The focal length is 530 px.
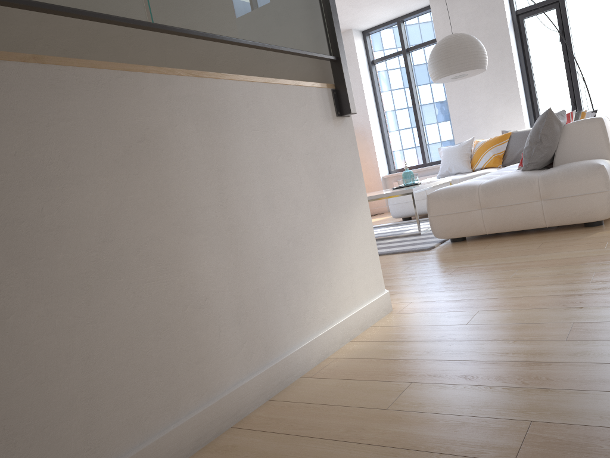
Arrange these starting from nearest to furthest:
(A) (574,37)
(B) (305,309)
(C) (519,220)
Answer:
(B) (305,309) → (C) (519,220) → (A) (574,37)

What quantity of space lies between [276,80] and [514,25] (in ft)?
22.0

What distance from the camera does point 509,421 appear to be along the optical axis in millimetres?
1246

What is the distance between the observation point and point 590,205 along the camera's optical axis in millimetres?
3454

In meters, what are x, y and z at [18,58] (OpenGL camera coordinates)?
(-0.63, 0.38, -1.17)

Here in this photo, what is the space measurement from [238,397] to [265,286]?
0.37 m

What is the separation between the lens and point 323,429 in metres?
1.40

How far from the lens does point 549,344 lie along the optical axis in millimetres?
1661

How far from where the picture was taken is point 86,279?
4.06ft

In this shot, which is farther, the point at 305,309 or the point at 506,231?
the point at 506,231

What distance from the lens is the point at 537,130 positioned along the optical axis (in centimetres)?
388

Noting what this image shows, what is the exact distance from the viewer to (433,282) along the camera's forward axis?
2855 mm

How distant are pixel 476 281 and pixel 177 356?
69.4 inches

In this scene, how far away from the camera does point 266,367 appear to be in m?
1.70

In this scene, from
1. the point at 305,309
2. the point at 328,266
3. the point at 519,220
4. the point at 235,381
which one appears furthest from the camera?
the point at 519,220

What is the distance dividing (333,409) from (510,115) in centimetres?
683

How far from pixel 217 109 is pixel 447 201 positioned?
268cm

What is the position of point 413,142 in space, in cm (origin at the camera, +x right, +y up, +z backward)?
(178, 143, -871)

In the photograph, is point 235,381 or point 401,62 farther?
point 401,62

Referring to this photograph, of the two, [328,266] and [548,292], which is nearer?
[328,266]

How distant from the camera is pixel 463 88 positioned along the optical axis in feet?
25.1

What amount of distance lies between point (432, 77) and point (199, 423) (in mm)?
4848

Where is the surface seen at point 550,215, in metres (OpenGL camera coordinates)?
(1.68, 0.09, -3.61)
